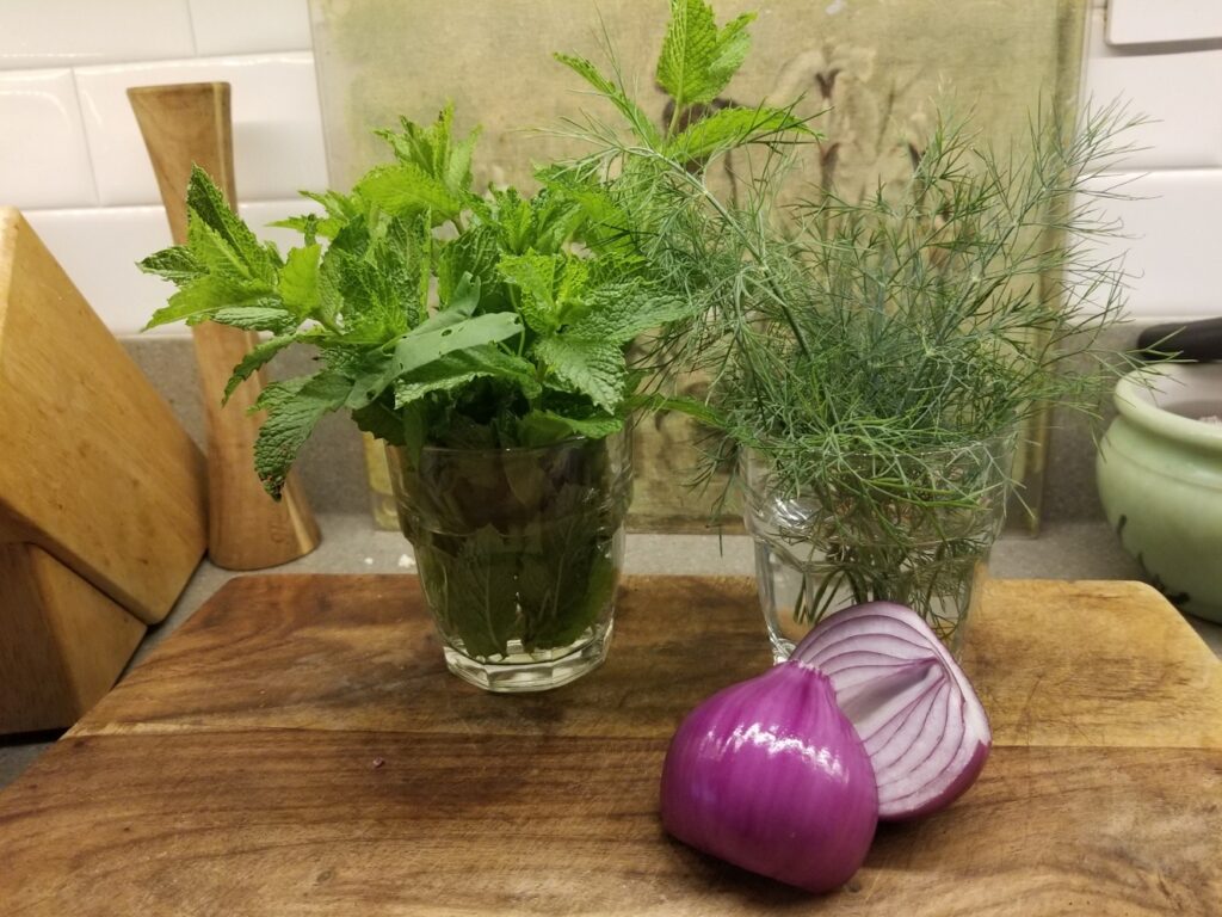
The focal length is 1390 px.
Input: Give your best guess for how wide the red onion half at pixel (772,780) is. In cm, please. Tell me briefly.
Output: The red onion half at pixel (772,780): about 6.9 cm.
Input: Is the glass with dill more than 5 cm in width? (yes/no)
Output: Yes
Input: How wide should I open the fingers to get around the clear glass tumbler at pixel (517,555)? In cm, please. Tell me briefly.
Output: 8.8 cm wide.
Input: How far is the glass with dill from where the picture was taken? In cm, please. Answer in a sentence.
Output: The camera is 48.3 cm from the glass with dill.
